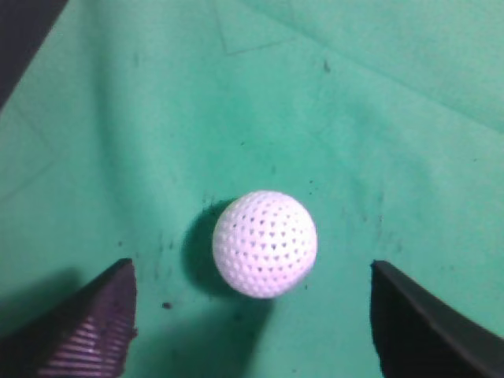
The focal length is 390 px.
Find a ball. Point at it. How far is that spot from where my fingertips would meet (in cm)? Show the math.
Where the fingertips would meet: at (250, 255), depth ~ 12.1 cm
Ball: at (264, 232), depth ~ 13.9 cm
Ahead = object depth - fingertip depth = 13.9 - 12.1 = 1.8 cm
Right of the fingertips ~ 0.5 cm
Down from the fingertips ~ -0.5 cm
Distance = sqrt(ahead**2 + right**2 + down**2) = sqrt(1.8**2 + 0.5**2 + (-0.5)**2) = 1.9 cm
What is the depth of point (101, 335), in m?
0.080
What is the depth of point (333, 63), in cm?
17.3
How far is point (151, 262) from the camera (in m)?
0.108
